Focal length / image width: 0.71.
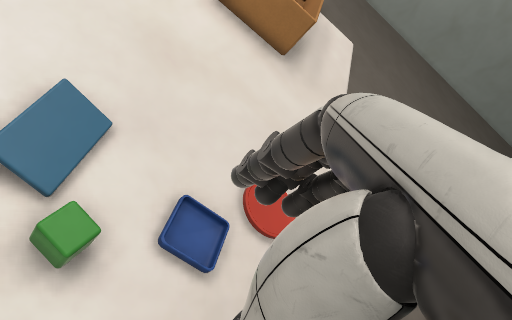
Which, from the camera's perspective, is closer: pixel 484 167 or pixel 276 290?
pixel 484 167

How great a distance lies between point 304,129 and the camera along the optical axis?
7.41 inches

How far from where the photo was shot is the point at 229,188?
64.1 cm

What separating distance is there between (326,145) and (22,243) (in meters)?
0.41

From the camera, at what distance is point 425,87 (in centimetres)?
452.5

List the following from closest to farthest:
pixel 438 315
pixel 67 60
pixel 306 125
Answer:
pixel 438 315
pixel 306 125
pixel 67 60

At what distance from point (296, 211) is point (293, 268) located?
18.1cm

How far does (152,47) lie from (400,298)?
0.69 metres

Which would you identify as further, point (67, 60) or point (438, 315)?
point (67, 60)

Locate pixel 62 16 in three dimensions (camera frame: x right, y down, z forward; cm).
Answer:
(-31.8, -23.6, 60.5)

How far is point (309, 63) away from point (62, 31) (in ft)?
2.17

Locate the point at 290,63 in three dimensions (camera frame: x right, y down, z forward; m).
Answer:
(0.093, -0.259, 0.989)

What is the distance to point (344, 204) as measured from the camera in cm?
10.7

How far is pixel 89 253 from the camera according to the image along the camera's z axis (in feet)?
1.48

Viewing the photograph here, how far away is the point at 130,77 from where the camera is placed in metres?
0.63

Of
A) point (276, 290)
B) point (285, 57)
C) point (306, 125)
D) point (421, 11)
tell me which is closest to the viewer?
point (276, 290)

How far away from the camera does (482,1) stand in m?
4.49

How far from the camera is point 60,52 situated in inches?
22.39

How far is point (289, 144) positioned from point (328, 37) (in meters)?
1.13

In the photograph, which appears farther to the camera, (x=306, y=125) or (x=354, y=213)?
(x=306, y=125)

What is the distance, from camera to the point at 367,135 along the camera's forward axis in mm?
127

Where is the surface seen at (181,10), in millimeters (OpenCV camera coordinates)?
(-164, -329, 810)

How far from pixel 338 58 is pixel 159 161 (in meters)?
0.82
